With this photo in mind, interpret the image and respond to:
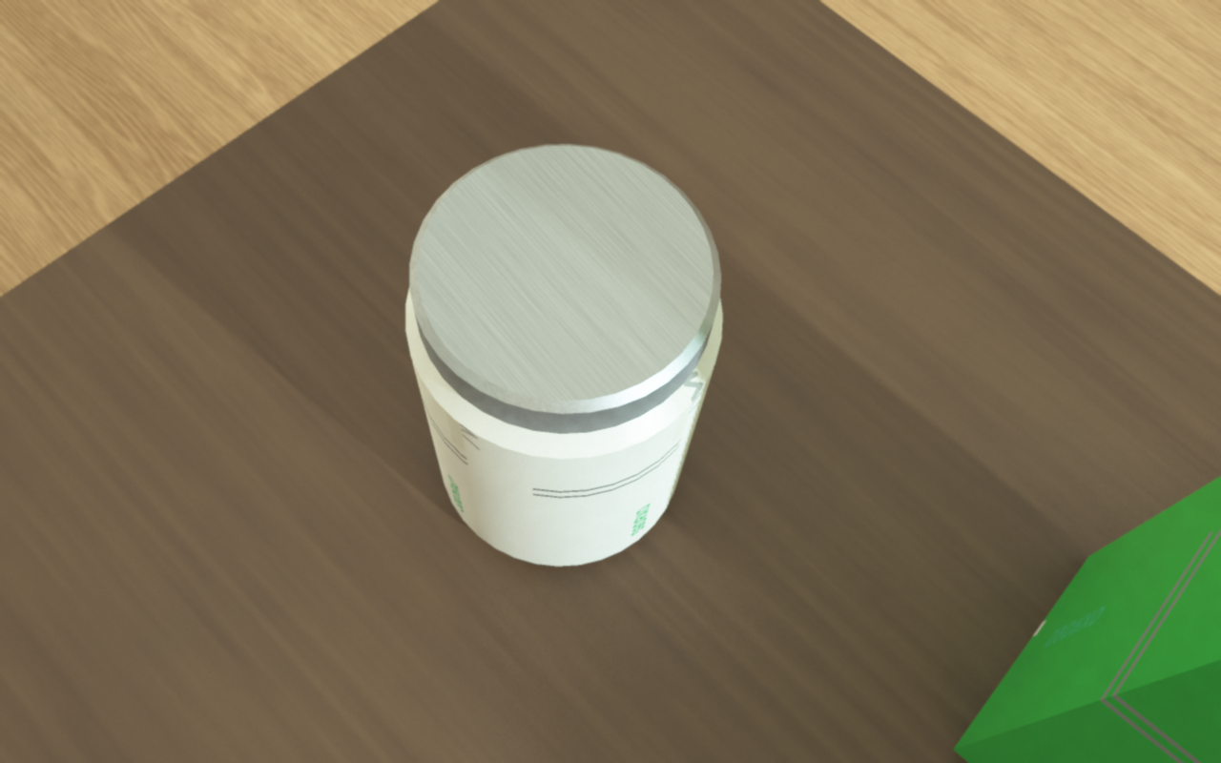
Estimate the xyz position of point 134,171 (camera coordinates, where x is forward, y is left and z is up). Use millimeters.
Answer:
(1403, 619, 273)

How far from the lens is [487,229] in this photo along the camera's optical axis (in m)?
0.236

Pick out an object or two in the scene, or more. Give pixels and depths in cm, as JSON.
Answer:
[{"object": "jar", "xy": [563, 346], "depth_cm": 22.5}]

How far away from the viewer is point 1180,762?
218 millimetres

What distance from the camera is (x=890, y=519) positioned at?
0.333 metres

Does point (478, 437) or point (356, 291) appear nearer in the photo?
point (478, 437)

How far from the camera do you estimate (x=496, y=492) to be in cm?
26.8

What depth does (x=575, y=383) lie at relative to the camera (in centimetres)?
22.2

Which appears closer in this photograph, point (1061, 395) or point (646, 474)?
point (646, 474)

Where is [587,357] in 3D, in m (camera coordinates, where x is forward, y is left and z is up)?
(0.225, 0.005, 0.005)

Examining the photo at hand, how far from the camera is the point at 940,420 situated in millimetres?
348

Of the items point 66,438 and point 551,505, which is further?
point 66,438

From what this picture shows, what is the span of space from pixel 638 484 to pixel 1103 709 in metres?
0.113

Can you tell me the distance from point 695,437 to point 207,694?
0.528 feet

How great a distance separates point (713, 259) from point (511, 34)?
0.683 feet

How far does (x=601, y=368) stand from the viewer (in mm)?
224

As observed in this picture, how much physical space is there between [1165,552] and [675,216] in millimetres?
143

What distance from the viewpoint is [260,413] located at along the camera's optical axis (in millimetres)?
337
